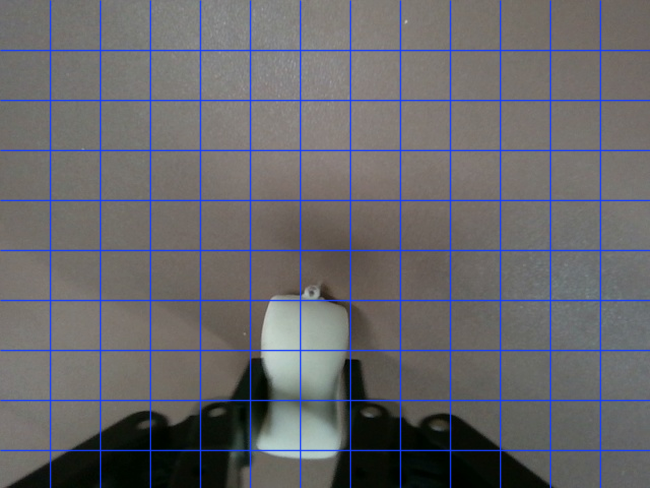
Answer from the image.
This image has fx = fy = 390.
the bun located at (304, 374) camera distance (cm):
14.7
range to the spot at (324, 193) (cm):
15.9
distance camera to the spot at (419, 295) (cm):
16.5
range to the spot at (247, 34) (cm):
14.8
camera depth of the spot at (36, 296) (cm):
18.6
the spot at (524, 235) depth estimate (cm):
15.4
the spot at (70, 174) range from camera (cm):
16.9
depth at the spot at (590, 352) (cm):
16.3
